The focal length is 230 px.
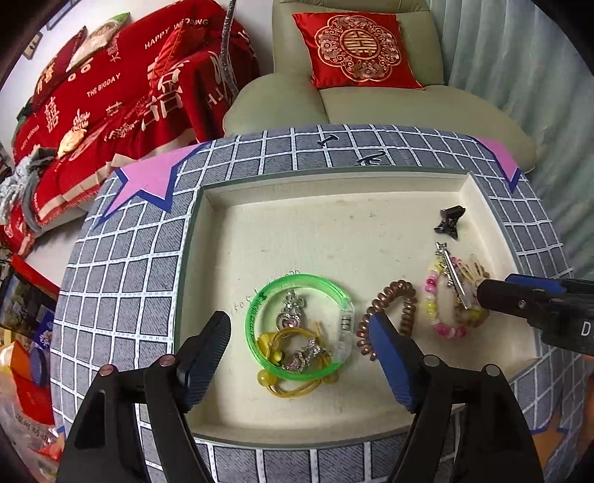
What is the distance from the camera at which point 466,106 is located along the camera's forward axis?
0.52 metres

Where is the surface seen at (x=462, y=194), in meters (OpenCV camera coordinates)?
(0.193, -0.070, 0.215)

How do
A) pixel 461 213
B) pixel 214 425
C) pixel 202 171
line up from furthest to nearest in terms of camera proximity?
1. pixel 202 171
2. pixel 461 213
3. pixel 214 425

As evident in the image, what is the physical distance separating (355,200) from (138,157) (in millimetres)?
809

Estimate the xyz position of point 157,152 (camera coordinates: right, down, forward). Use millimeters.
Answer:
(-485, -347, 619)

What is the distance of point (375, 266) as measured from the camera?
183mm

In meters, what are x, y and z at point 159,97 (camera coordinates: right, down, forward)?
(-0.420, -0.469, 0.471)

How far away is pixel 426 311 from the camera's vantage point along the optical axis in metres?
0.16

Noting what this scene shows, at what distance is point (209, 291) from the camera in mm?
180

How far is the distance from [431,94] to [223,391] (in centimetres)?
97.1

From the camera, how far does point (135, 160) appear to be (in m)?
0.63

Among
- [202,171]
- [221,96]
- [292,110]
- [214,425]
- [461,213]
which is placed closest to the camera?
[214,425]

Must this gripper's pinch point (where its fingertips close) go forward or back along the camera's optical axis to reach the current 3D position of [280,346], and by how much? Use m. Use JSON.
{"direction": "forward", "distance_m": 0.021}

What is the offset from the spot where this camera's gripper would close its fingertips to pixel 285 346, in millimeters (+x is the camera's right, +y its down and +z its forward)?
(-10, 32, 26)

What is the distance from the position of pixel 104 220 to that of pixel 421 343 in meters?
0.41

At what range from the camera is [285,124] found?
43.2 cm

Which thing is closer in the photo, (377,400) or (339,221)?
(377,400)

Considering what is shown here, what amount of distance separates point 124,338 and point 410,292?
0.26 m

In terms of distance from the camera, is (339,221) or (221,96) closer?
(339,221)

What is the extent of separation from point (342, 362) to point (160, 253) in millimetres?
201

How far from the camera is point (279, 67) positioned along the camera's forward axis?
714 mm

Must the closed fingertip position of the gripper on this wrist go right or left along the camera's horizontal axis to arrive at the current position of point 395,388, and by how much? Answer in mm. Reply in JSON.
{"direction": "right", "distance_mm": 38}

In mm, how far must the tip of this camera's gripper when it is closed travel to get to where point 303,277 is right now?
42

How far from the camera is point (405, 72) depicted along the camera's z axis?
22.44 inches

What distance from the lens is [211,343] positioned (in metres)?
0.08

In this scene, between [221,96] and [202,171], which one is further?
[221,96]

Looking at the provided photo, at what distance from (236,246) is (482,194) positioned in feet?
0.85
